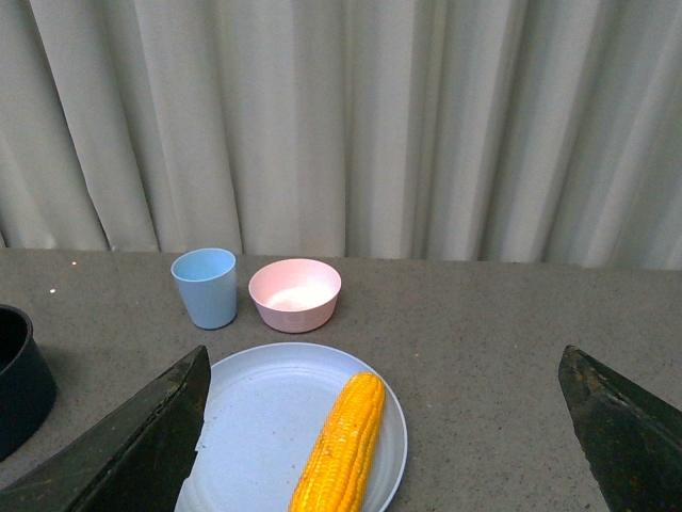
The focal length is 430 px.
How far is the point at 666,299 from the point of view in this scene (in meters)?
0.605

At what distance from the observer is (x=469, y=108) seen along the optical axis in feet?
1.951

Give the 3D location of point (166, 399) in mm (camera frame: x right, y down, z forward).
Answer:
(-33, 26, 79)

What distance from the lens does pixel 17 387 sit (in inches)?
15.18

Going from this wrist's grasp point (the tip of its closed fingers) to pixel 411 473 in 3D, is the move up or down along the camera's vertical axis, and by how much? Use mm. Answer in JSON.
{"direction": "down", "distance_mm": 166}

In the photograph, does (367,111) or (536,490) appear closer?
(536,490)

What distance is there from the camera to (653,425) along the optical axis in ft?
0.238

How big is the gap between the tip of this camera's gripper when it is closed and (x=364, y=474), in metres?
0.278

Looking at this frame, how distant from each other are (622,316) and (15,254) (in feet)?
3.134

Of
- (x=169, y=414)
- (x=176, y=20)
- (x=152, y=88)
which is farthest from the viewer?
(x=152, y=88)

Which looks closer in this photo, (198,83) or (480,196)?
(198,83)

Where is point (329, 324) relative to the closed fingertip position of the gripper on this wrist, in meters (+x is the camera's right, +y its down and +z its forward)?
(-0.023, 0.061, 0.456)

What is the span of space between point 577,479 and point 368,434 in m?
0.190

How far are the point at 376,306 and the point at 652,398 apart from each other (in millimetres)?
515

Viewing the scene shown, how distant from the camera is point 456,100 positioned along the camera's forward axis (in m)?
0.602

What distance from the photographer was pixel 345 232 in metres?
0.708

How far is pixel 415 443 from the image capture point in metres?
0.402

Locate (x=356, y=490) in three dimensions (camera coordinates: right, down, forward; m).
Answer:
(0.011, 0.175, 0.322)

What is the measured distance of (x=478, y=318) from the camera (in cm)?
56.7

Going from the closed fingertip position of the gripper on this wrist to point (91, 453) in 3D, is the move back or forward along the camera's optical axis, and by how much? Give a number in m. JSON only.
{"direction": "back", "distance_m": 0.035}

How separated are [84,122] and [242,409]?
0.458 meters

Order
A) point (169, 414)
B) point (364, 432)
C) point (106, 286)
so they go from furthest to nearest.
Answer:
1. point (106, 286)
2. point (364, 432)
3. point (169, 414)

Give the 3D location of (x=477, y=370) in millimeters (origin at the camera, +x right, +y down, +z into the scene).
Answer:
(155, 125, 482)

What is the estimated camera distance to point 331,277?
586 millimetres

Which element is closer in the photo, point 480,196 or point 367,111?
point 367,111

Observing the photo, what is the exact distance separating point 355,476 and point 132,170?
0.560m

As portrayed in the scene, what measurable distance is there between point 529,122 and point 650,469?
2.050 feet
